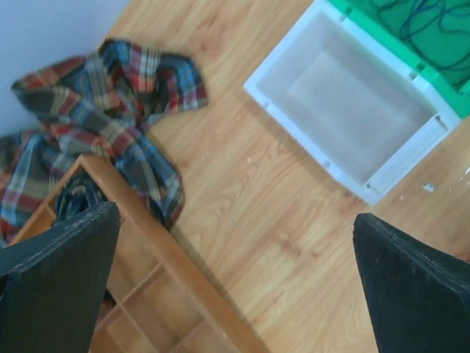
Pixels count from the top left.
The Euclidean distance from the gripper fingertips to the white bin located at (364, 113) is 34.9 cm.
